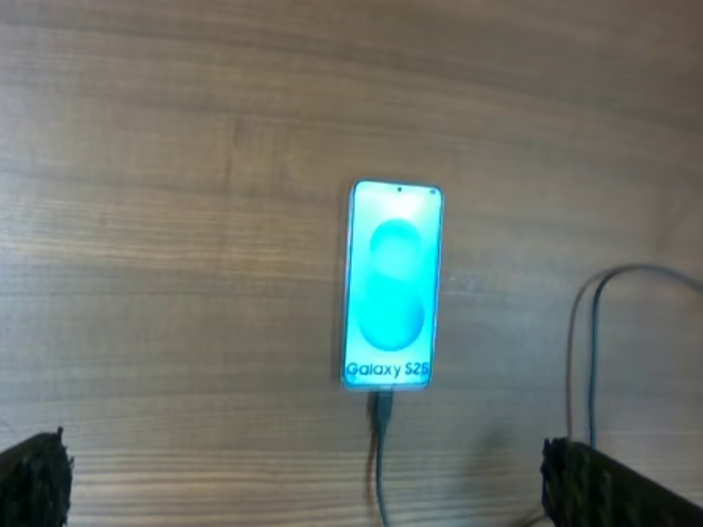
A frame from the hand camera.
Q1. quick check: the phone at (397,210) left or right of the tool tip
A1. Confirmed: right.

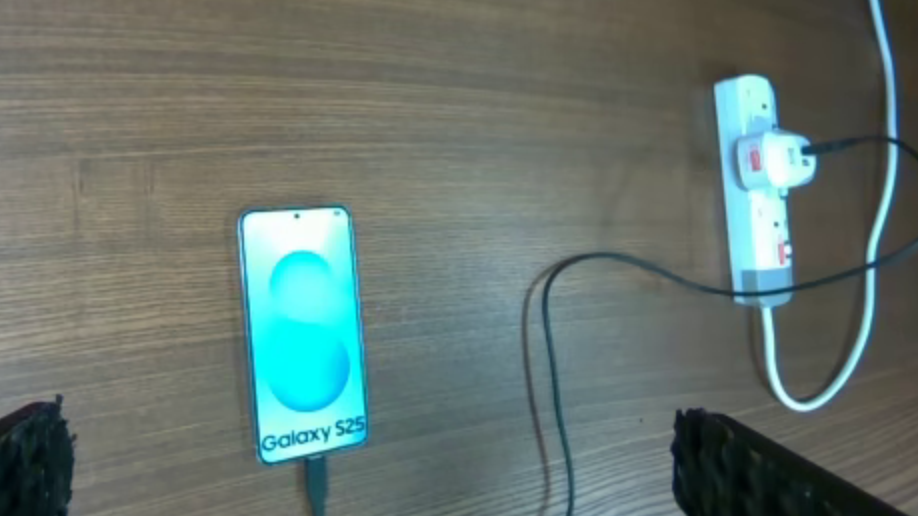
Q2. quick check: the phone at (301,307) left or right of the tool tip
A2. Confirmed: left.

